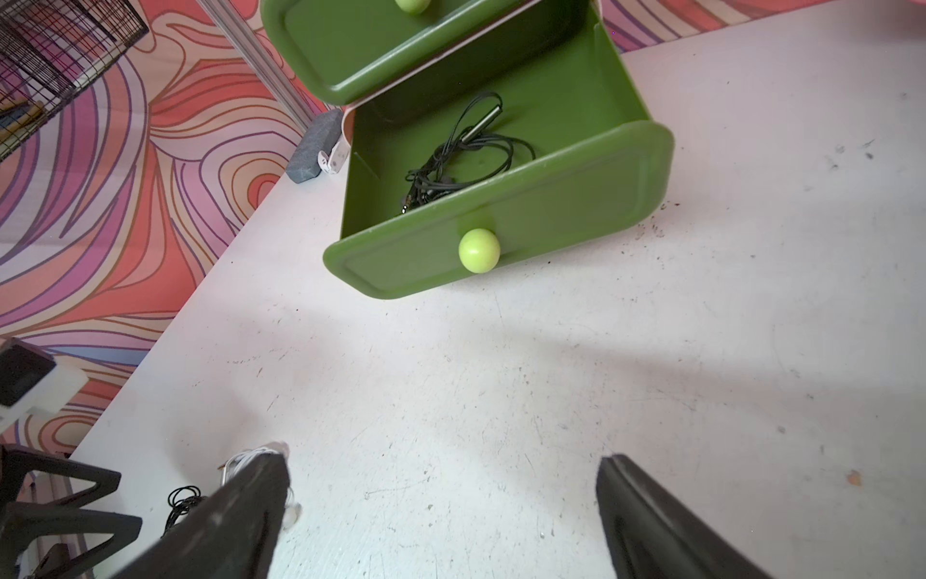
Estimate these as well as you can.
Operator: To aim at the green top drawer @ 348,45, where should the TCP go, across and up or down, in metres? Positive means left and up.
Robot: 0.071, 0.129
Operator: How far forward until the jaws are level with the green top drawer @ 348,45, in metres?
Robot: 0.209
